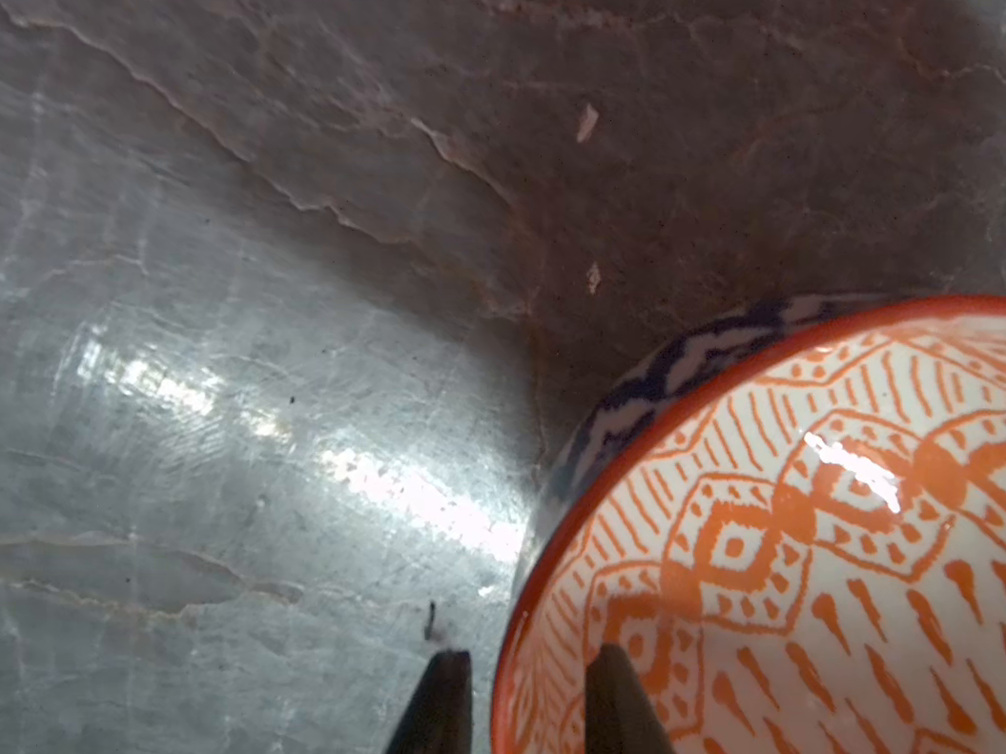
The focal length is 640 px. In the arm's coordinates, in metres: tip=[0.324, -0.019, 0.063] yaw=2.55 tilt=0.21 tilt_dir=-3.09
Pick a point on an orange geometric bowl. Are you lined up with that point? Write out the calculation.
Orange geometric bowl: at (855, 567)
Spot straight below the gripper: (527, 678)
Gap right in the image ≈ 0.081 m
Gap up in the image ≈ -0.020 m (measured in the arm's xy plane; from this camera angle, the point appears above the landing spot)
Image right, in the arm's axes = (cos(yaw), sin(yaw)) = (cos(2.55), sin(2.55)) = (-0.830, 0.558)
Image up, in the arm's axes = (-sin(yaw), cos(yaw)) = (-0.558, -0.830)
Move = gap right × image right + gap up × image up = 0.081 × (-0.830, 0.558) + (-0.020) × (-0.558, -0.830) = (-0.056, 0.062) m
New position = tip + move = (0.324, -0.019) + (-0.056, 0.062) = (0.268, 0.043) m
Distance to move = √((-0.056)² + 0.062²) = 0.084 m
Lined up (within 0.02 m)? 0.084 ≥ 0.02, so no
